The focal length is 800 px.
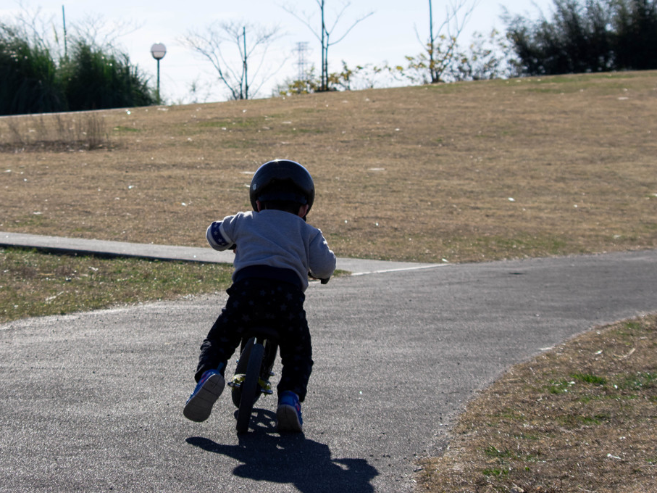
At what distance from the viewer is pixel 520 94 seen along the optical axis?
31.9m

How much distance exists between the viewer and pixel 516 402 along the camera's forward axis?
15.6ft

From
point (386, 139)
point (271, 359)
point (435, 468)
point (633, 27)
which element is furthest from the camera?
point (633, 27)

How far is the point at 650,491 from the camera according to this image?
3298 mm

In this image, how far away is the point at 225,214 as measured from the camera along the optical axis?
1356 centimetres

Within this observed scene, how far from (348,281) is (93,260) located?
9.87 feet

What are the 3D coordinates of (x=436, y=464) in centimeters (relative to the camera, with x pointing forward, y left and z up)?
(380, -52, -104)

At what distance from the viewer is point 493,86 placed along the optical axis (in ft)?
114

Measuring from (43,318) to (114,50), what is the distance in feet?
101

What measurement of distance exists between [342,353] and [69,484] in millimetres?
2843

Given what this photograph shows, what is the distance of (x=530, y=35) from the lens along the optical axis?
47.1 m

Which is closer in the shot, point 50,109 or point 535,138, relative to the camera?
point 535,138

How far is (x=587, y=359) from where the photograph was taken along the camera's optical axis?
5709 millimetres

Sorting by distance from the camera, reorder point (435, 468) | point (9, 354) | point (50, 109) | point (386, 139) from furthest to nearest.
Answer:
1. point (50, 109)
2. point (386, 139)
3. point (9, 354)
4. point (435, 468)

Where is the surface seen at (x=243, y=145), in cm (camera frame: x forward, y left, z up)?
(2211, 235, 280)

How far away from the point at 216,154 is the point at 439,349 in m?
15.2

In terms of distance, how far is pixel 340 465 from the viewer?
12.4ft

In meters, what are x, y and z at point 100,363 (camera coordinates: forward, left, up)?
(5.34, 1.52, -0.78)

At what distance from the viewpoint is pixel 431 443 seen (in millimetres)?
4118

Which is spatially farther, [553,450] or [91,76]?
[91,76]

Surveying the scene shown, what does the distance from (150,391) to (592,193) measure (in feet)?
47.6

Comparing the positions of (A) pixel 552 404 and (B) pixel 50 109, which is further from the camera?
(B) pixel 50 109

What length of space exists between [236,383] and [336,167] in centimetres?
1533
